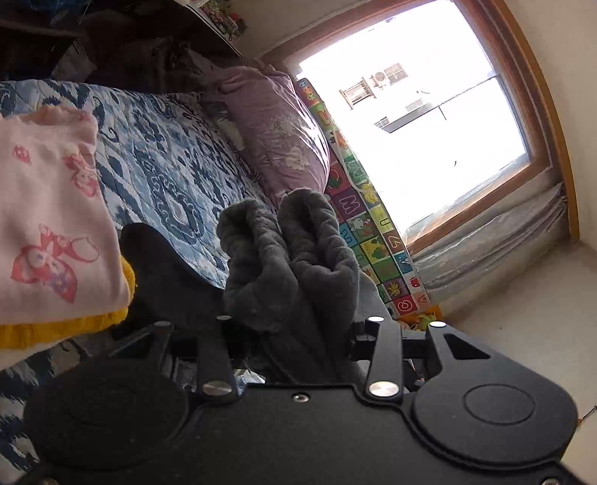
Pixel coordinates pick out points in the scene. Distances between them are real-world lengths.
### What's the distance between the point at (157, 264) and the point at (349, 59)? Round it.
5 ft

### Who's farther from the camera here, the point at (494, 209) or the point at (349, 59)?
the point at (494, 209)

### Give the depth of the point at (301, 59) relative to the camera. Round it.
4 ft

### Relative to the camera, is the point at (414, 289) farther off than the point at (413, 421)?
yes

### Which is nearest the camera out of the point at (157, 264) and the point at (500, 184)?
the point at (157, 264)

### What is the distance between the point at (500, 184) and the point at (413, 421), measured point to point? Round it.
7 ft

